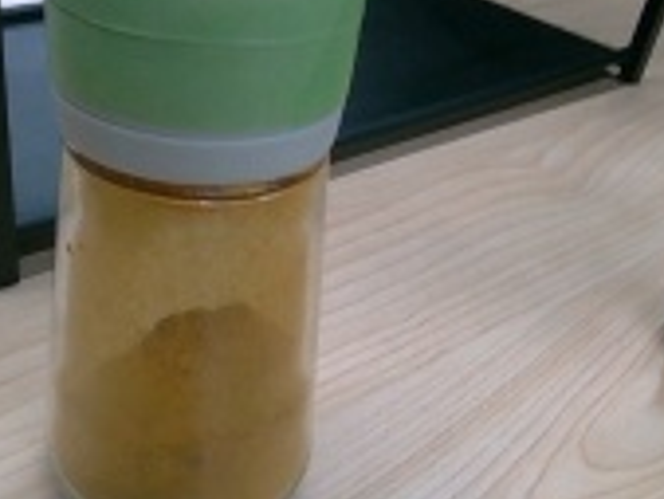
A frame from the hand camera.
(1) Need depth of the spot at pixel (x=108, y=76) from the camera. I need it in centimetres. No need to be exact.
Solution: It's roughly 14 centimetres from the lens.
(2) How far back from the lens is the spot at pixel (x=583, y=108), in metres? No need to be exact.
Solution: Somewhere near 0.50 metres.
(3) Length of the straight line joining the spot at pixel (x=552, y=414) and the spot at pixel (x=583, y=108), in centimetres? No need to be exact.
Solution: ~27 centimetres
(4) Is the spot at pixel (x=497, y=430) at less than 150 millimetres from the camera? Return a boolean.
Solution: false
